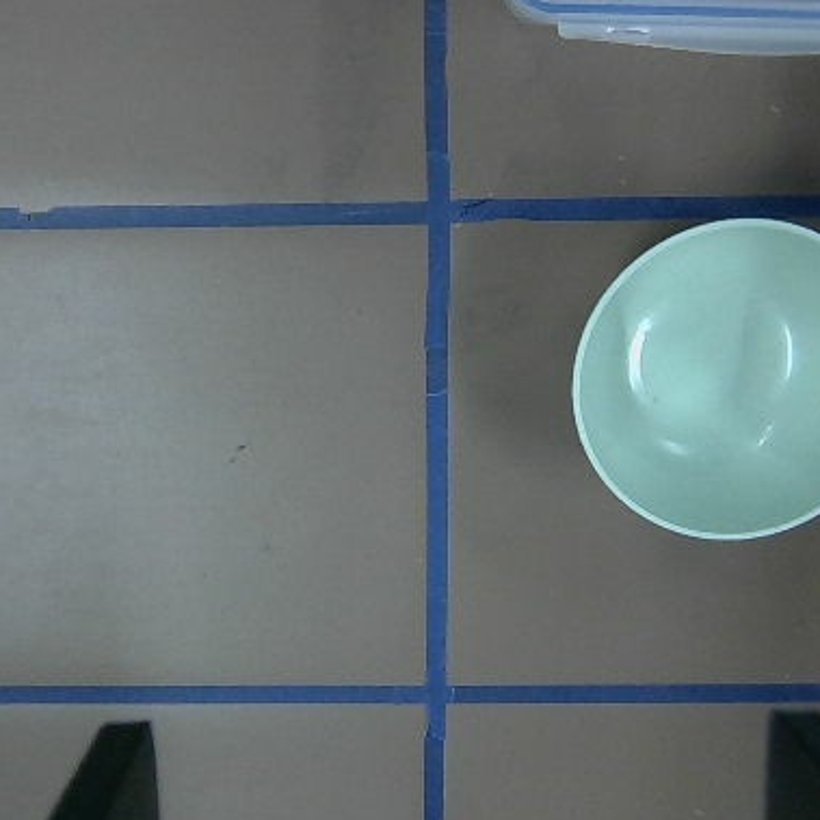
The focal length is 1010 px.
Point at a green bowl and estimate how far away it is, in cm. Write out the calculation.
Position in the image: (738, 366)
Edges: (738, 221), (738, 537)
Size in the image = 537 - 221 = 316 px
Real size ≈ 13.2 cm
Depth = focal length × real size / size in the image = 1010 × 13.2 / 316 = 42.2 cm
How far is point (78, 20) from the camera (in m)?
0.44
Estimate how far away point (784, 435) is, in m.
0.45
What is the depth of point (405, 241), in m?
0.45
